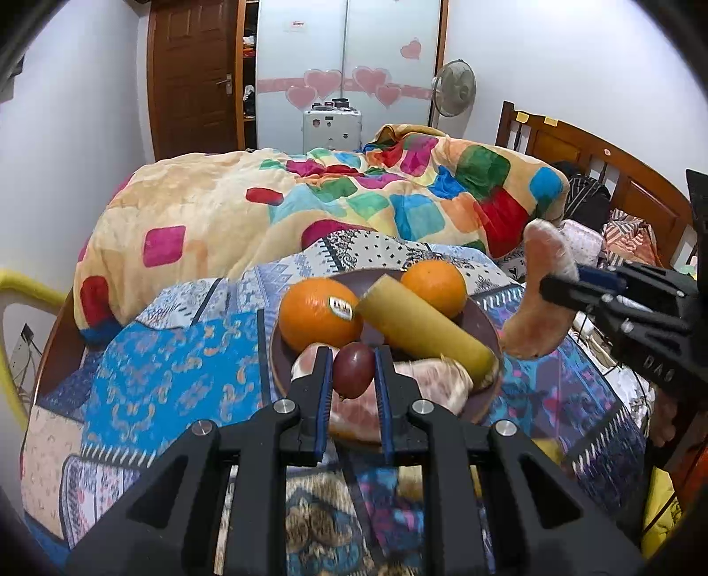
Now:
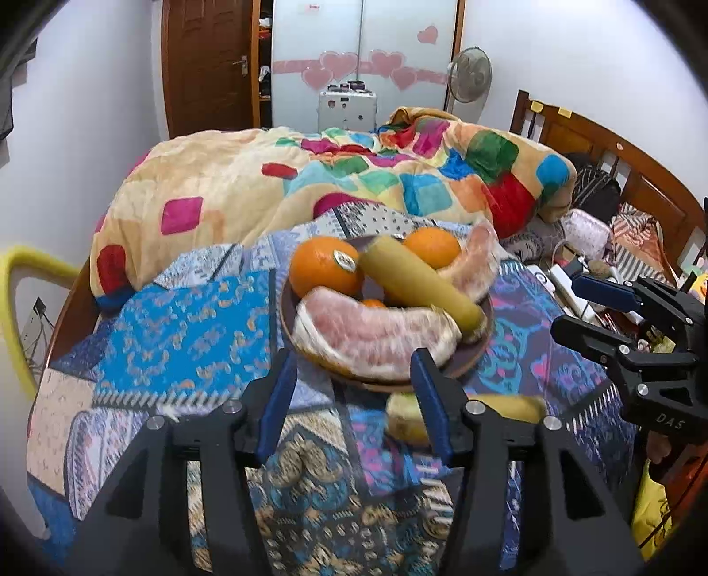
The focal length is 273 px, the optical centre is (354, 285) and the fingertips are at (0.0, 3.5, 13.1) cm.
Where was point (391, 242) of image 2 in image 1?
[390, 283]
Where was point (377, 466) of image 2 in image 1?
[388, 525]
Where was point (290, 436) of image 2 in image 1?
[292, 501]
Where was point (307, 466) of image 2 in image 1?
[314, 530]
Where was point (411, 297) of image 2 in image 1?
[417, 346]
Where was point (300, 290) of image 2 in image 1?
[292, 342]
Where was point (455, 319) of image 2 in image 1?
[466, 368]
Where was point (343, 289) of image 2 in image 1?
[341, 339]
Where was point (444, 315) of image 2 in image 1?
[455, 365]
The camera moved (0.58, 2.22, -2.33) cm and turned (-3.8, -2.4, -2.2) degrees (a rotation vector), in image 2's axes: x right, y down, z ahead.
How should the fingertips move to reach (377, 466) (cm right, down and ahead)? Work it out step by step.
Match in image 1: (388, 525)
Lens distortion: too large to triangulate
Estimated depth ~ 15.0 cm
Right of the camera ~ 1.5 cm
Down from the camera ~ 11.9 cm
Offset = (right, down, depth) - fingertips = (1.5, 11.9, 15.0) - (0.0, 3.5, 13.1) = (1.5, 8.4, 1.9) cm
Would the fingertips close on that exact spot? no
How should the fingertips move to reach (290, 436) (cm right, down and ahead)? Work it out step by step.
Match in image 1: (292, 501)
Lens distortion: too large to triangulate
Estimated depth ~ 16.5 cm
Right of the camera ~ -4.5 cm
Down from the camera ~ 10.5 cm
Offset = (right, down, depth) - fingertips = (-4.5, 10.5, 16.5) - (0.0, 3.5, 13.1) = (-4.5, 7.0, 3.4) cm
Would the fingertips close on that exact spot? no
